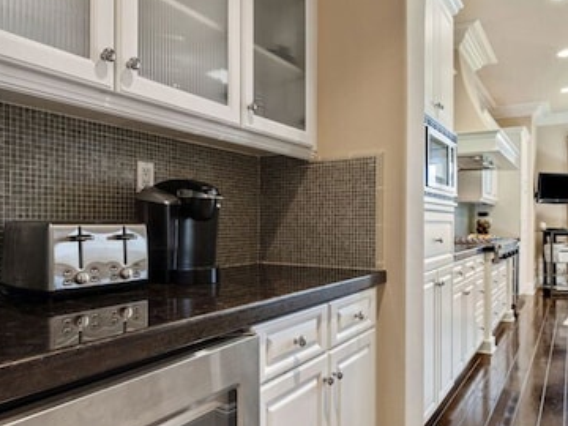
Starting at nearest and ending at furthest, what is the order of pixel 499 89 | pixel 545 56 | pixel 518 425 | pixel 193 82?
pixel 193 82 → pixel 518 425 → pixel 545 56 → pixel 499 89

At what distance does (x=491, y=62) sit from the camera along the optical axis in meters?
4.89

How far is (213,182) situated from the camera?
1.90m

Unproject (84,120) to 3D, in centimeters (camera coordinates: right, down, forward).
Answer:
(-61, -28, 147)

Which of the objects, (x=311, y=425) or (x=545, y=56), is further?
(x=545, y=56)

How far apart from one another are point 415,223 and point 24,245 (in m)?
1.35

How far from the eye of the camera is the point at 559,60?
485cm

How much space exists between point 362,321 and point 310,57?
43.0 inches

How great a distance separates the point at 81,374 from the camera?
2.38ft

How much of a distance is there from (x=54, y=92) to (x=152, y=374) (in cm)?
71

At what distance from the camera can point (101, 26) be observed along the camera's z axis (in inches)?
46.5

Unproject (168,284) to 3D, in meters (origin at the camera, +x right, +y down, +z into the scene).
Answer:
(-0.35, 0.22, 1.42)

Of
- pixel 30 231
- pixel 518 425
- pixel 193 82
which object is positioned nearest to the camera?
pixel 30 231

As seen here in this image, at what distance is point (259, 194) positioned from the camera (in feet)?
6.87

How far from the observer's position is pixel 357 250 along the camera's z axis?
182 centimetres

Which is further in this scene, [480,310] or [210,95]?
[480,310]

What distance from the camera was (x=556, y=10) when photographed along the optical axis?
3.73 metres

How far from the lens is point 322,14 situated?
76.9 inches

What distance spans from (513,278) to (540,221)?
2.93 metres

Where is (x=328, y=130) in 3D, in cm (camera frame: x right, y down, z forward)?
(20, -35, 192)

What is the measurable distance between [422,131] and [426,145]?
1.03 feet

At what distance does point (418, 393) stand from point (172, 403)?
131cm

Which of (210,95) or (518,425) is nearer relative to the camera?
(210,95)
